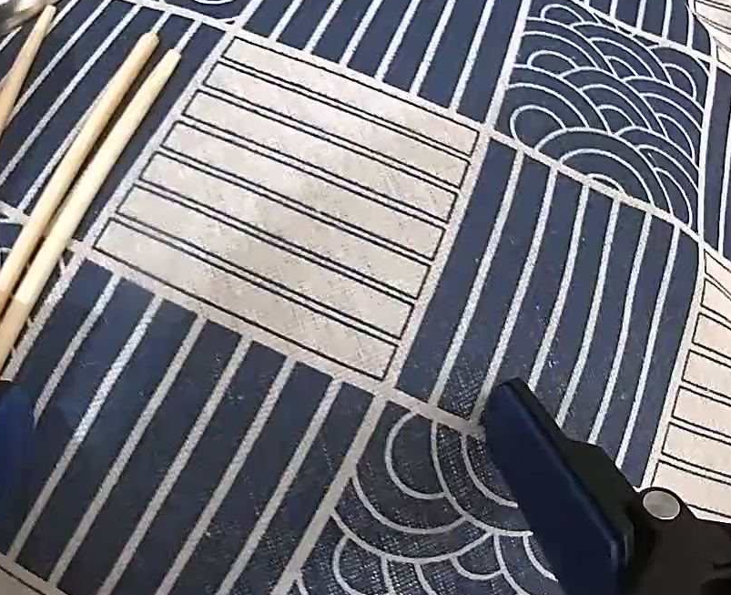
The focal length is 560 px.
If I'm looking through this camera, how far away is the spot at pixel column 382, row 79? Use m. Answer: The camera is 0.143 m from the spot at pixel column 382, row 79.
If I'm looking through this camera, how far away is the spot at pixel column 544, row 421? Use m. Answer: The camera is 0.102 m from the spot at pixel column 544, row 421.
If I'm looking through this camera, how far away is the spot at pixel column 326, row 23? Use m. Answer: The camera is 0.145 m from the spot at pixel column 326, row 23.
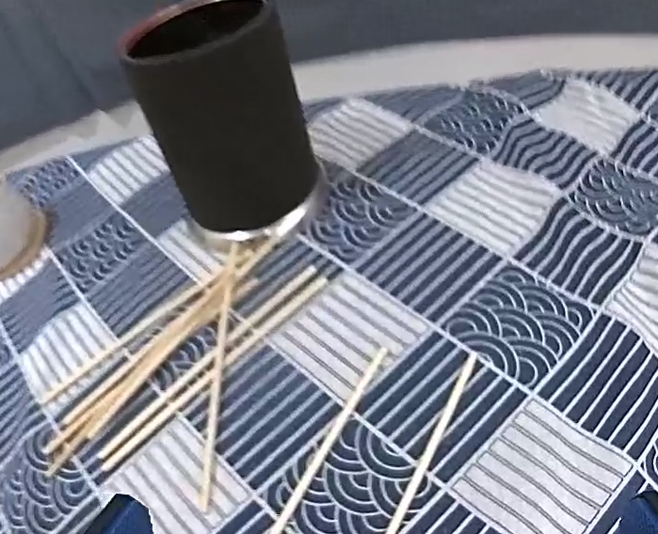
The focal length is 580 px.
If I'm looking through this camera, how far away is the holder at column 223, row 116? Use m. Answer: The camera is 0.347 m from the holder at column 223, row 116.
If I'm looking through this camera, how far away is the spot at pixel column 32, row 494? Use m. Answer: The camera is 0.327 m from the spot at pixel column 32, row 494.
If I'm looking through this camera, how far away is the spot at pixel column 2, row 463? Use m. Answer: The camera is 0.347 m from the spot at pixel column 2, row 463.
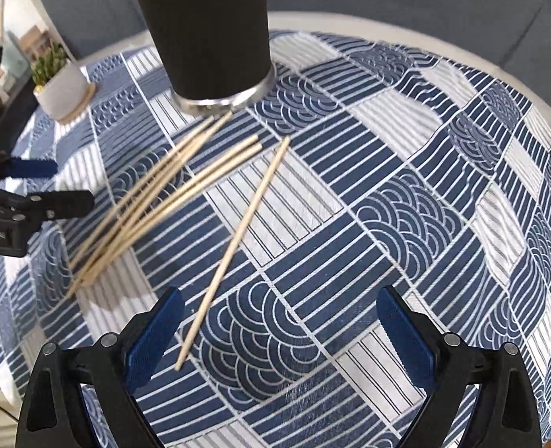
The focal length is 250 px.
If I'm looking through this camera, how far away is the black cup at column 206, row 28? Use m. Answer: The camera is 0.130 m from the black cup at column 206, row 28.
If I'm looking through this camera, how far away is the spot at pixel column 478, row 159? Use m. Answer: The camera is 0.180 m from the spot at pixel column 478, row 159.
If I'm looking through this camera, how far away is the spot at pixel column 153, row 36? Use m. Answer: The camera is 0.139 m from the spot at pixel column 153, row 36.
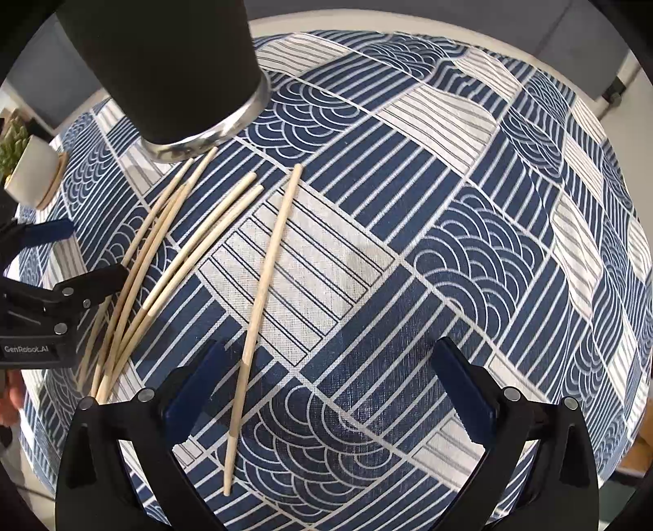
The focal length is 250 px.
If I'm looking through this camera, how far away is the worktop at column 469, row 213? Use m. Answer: The camera is 0.126 m from the worktop at column 469, row 213.
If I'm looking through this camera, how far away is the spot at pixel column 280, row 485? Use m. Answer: The camera is 0.095 m from the spot at pixel column 280, row 485.
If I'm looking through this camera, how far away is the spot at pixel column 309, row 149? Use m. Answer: The camera is 0.137 m from the spot at pixel column 309, row 149.
